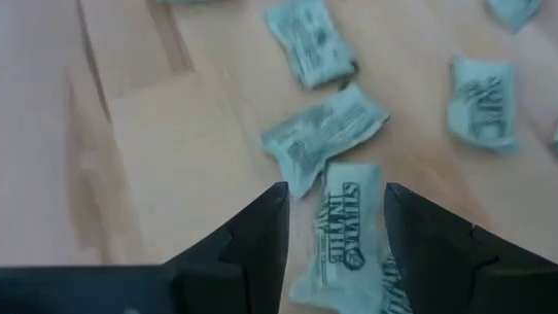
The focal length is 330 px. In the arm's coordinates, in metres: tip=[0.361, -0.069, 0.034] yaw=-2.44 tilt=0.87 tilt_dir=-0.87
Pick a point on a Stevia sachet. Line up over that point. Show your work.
Stevia sachet: at (343, 231)
Going straight down, the gripper lands at: (334, 217)
Offset right in the picture ~ 0.003 m
Offset up in the picture ~ -0.005 m
Picture right, in the arm's axes = (cos(yaw), sin(yaw)) = (cos(-2.44), sin(-2.44)) = (-0.764, -0.645)
Picture up, in the arm's axes = (-sin(yaw), cos(yaw)) = (0.645, -0.764)
Move = offset right * picture right + offset up * picture up = 0.003 * (-0.764, -0.645) + (-0.005) * (0.645, -0.764) = (-0.006, 0.002) m
Goal = tip + move = (0.361, -0.069) + (-0.006, 0.002) = (0.355, -0.067) m
Distance to move = sqrt((-0.006)**2 + 0.002**2) = 0.006 m
Already lined up (within 0.02 m)? 0.006 < 0.02, so yes
